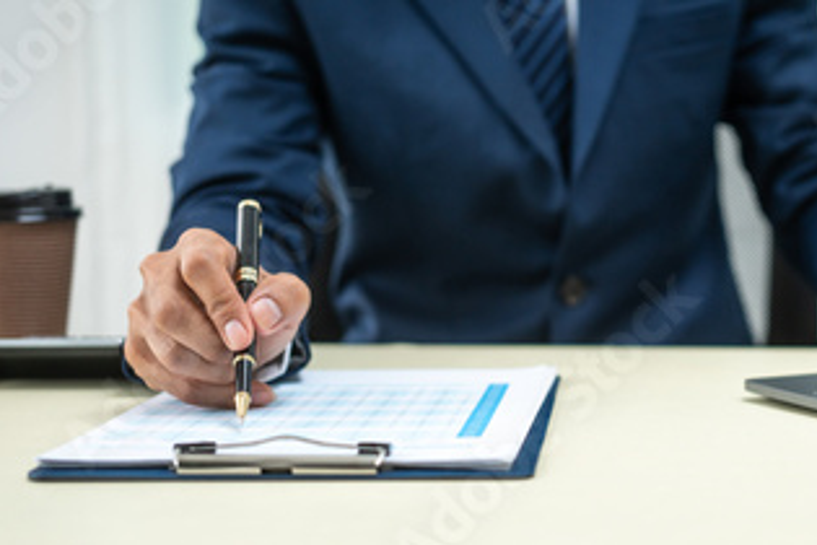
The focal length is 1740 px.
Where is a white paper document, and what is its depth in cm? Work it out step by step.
Position in the image: (341, 419)
Edges: (40, 460), (543, 398)
Size in pixels = √((543 - 40)² + (460 - 398)²) = 507 px
Actual size ≈ 26.7 cm
Depth = focal length · actual size / size in pixels = 1740 · 26.7 / 507 = 91.6 cm
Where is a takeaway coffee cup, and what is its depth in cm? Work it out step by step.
Position in the image: (16, 258)
Edges: (9, 193), (24, 336)
Size in pixels = √((24 - 9)² + (336 - 193)²) = 144 px
Actual size ≈ 9.1 cm
Depth = focal length · actual size / size in pixels = 1740 · 9.1 / 144 = 110.0 cm
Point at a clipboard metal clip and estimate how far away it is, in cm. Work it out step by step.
Position in the image: (278, 463)
Edges: (175, 460), (390, 452)
Size in pixels = √((390 - 175)² + (460 - 452)²) = 215 px
Actual size ≈ 10.2 cm
Depth = focal length · actual size / size in pixels = 1740 · 10.2 / 215 = 82.5 cm
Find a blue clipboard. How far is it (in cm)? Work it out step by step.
Position in the image: (514, 471)
Edges: (27, 476), (540, 445)
Size in pixels = √((540 - 27)² + (476 - 445)²) = 514 px
Actual size ≈ 24.6 cm
Depth = focal length · actual size / size in pixels = 1740 · 24.6 / 514 = 83.3 cm
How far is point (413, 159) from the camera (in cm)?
141.3
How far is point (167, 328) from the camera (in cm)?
92.4
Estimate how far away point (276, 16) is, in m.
1.37
